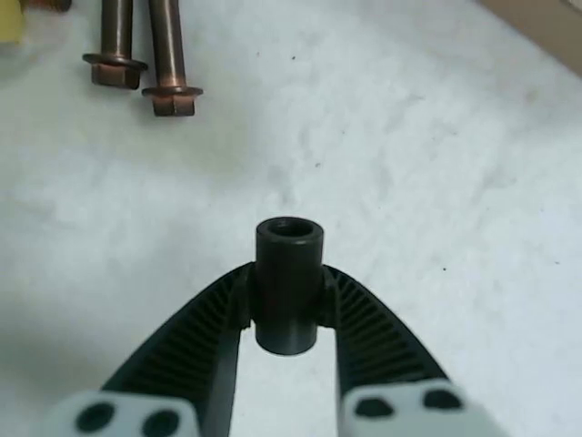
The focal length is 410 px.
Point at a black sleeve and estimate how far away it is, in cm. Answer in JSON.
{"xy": [289, 241], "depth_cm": 11.2}
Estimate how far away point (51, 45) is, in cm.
14.5
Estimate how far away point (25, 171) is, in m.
0.157
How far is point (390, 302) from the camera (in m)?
0.181
